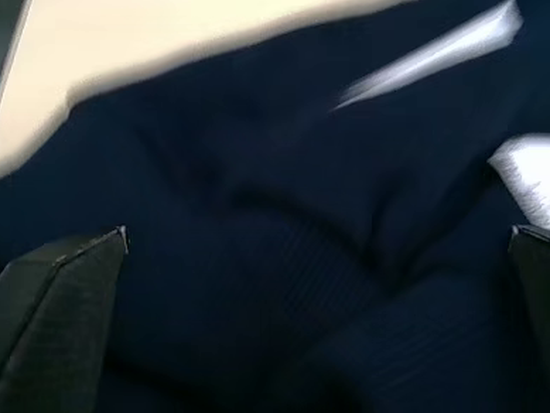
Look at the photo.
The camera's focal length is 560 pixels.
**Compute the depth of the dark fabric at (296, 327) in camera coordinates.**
98 millimeters

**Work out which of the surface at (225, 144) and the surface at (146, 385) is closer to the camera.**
the surface at (146, 385)

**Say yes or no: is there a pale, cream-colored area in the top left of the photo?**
Yes

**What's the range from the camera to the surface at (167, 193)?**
123 millimeters

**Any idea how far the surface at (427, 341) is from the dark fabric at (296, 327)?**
23 millimeters

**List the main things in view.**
dark navy fabric, two gripper fingers, pale surface, white patches

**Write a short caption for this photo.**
Close-up of rumpled cloth between gripper fingers

